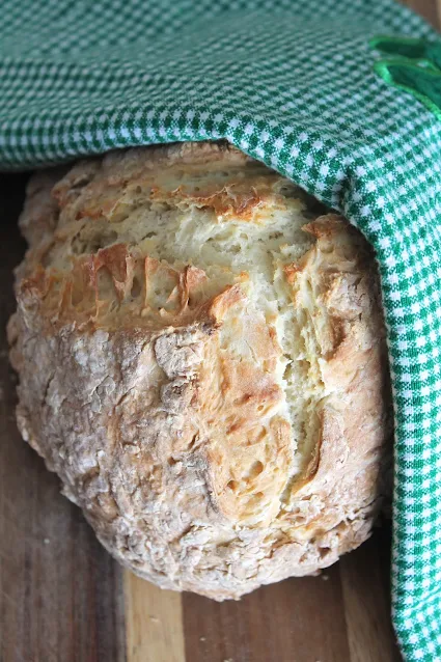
Q: Teleop here, how wide is the loaf of bread at x=201, y=366 so I can set the jaws?
A: 0.190 m
Q: Please tell me the depth of the loaf of bread at x=201, y=366 as seen from the camera.
A: 0.461 m
